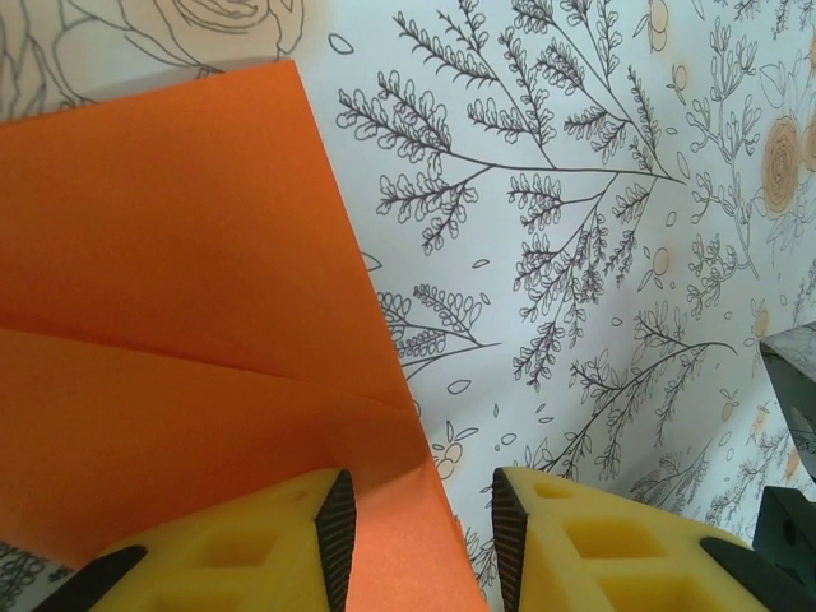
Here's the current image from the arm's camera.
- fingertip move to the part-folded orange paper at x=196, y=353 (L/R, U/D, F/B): 0.034 m to the left, then 0.033 m up, then 0.005 m back
